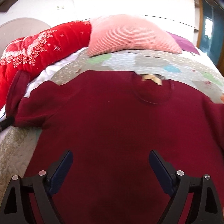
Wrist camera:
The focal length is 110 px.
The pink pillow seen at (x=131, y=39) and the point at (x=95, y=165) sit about 428 mm from each other.
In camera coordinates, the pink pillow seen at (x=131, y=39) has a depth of 343 mm.
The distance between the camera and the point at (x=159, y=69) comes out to 279 mm.
